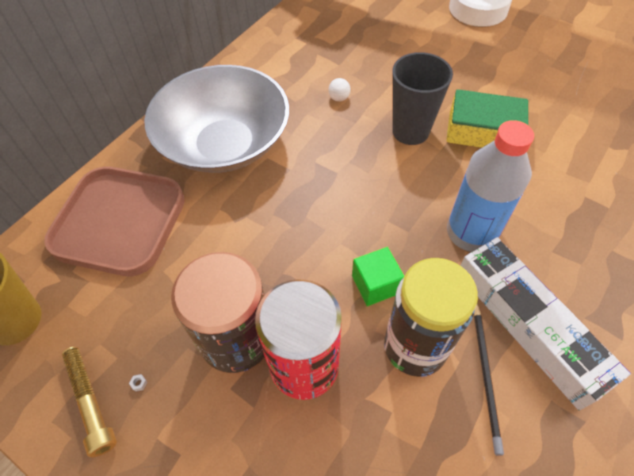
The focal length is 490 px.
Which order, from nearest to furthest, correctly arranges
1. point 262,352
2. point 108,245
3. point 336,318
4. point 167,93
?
point 336,318
point 262,352
point 108,245
point 167,93

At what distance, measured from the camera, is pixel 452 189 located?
589 millimetres

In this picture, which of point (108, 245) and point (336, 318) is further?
point (108, 245)

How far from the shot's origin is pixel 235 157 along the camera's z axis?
24.29 inches

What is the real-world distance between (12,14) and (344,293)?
0.629 metres

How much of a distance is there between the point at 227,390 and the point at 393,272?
0.642 ft

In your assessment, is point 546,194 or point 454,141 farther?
point 454,141

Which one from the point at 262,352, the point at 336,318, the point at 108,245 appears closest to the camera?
the point at 336,318

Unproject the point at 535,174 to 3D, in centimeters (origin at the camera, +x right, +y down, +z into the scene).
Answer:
(26.5, -7.6, 59.9)

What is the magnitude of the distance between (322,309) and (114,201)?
0.336 metres

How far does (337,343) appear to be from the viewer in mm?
384

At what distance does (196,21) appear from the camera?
1015 mm

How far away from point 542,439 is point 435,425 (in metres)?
0.094

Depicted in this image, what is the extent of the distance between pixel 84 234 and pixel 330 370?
33.2 cm

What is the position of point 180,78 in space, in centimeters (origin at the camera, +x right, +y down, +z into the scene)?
(-17.4, -20.4, 62.8)

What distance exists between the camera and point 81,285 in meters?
0.529

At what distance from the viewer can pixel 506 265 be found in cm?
49.2

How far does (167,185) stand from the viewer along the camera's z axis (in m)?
0.596

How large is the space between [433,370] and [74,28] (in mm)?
760

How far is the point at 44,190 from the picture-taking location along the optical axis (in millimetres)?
898

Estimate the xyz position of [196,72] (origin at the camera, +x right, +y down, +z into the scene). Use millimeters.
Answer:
(-155, -213, 636)

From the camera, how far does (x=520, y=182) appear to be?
44.9 cm
